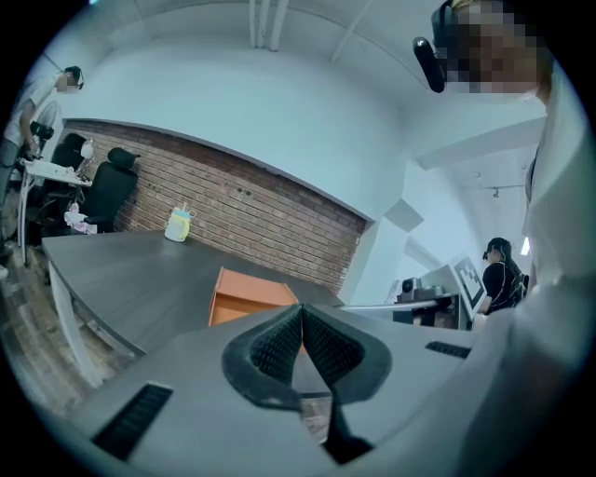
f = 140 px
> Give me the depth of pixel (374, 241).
108.2 centimeters
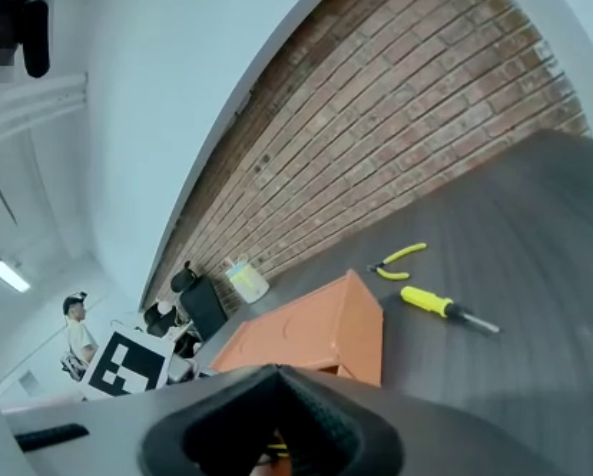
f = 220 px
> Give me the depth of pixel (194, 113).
81.3 centimeters
